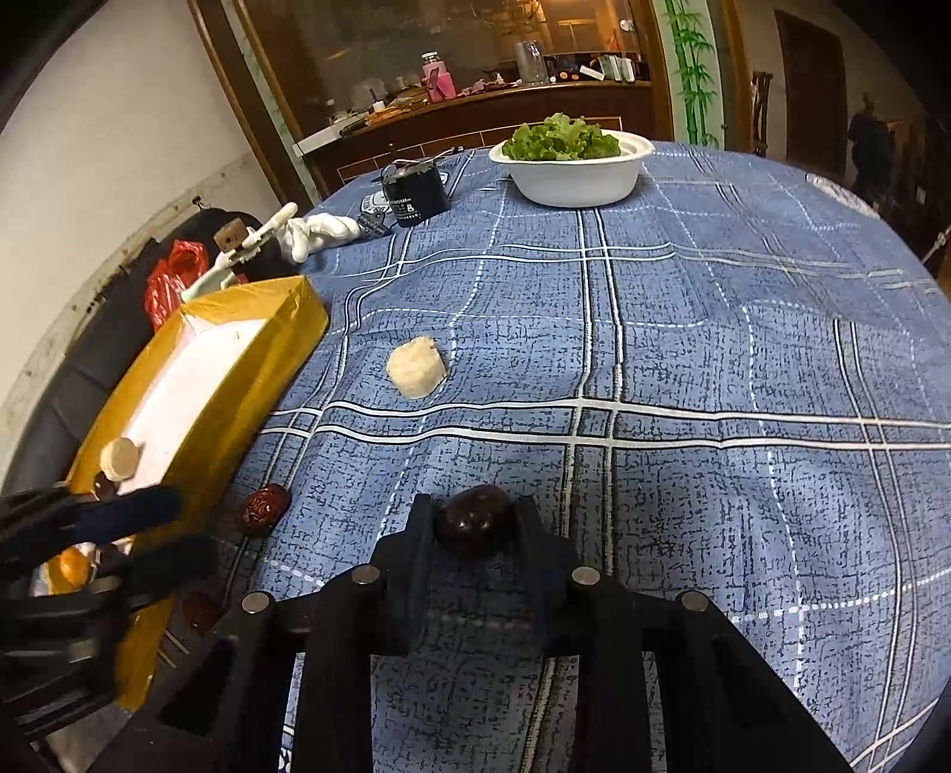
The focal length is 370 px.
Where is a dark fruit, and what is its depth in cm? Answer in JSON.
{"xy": [476, 519], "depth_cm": 11.2}
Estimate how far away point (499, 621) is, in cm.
10.6
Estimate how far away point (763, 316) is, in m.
0.136
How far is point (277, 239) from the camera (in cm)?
29.8
